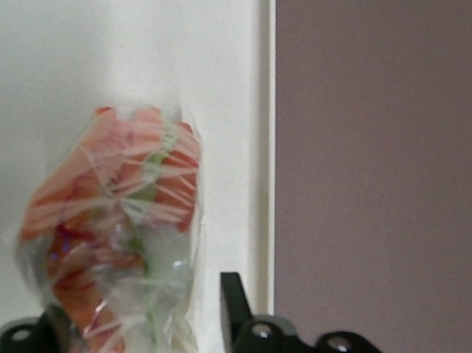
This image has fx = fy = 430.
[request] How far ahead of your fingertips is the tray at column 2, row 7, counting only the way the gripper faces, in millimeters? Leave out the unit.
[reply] 66
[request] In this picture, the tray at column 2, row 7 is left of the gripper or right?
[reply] left
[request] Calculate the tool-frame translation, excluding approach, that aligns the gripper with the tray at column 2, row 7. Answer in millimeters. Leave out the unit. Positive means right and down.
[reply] [-78, -112]
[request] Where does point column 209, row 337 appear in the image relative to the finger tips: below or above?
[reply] below
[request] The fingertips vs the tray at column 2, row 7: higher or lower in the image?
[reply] lower
